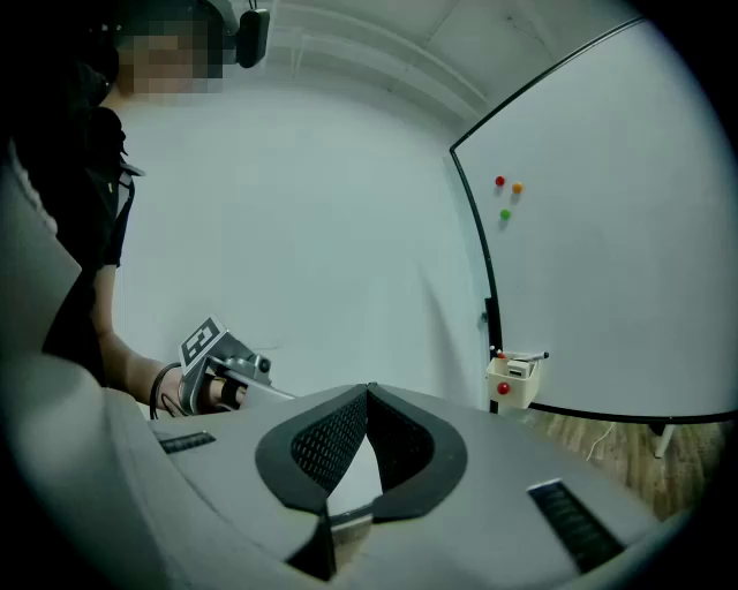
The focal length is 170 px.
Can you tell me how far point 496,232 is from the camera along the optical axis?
0.434m

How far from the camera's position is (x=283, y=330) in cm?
61.4

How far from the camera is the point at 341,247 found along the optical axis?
0.762 metres

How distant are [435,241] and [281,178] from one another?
0.917 meters

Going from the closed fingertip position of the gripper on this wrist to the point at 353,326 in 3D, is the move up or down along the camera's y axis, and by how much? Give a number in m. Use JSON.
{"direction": "down", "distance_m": 0.090}

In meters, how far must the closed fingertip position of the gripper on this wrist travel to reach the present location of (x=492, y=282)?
0.525

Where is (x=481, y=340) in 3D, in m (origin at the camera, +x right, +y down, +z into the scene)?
(0.797, 0.335, 1.093)

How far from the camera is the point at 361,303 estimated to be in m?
0.766

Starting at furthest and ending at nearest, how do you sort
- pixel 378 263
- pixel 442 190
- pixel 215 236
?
pixel 442 190 → pixel 378 263 → pixel 215 236

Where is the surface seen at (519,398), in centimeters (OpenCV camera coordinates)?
(35.1, 24.5, 29.5)

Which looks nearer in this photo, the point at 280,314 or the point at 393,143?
the point at 280,314

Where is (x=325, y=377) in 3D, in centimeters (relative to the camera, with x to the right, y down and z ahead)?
(-17.6, 34.0, 65.4)

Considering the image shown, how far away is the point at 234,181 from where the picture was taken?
22.96 inches

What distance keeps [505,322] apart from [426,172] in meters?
1.203

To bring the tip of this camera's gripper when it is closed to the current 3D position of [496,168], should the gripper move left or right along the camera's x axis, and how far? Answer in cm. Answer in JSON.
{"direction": "right", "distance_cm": 39.0}

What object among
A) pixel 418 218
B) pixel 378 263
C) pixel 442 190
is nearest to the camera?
pixel 378 263

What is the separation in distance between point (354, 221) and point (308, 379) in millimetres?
730

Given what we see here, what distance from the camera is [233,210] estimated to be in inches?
22.70

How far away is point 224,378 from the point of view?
0.130 m

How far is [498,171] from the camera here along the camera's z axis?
0.385 m

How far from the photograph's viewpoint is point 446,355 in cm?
94.7

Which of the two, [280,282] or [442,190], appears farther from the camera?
[442,190]

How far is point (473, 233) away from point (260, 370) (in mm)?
1438

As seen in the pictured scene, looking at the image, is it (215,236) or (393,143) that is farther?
(393,143)

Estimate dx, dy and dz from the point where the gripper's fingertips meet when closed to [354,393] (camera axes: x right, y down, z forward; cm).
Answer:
(-0.2, 0.7, -1.0)

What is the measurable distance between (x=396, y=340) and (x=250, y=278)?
0.684m

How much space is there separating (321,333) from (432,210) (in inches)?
40.45
